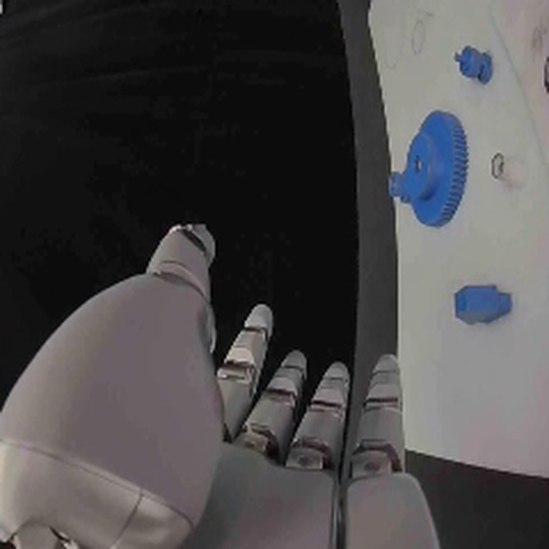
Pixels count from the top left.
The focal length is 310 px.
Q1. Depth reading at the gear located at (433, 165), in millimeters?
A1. about 160 millimetres

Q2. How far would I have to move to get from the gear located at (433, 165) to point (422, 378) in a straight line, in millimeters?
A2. about 94 millimetres

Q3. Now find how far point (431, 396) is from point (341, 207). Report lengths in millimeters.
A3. about 461 millimetres

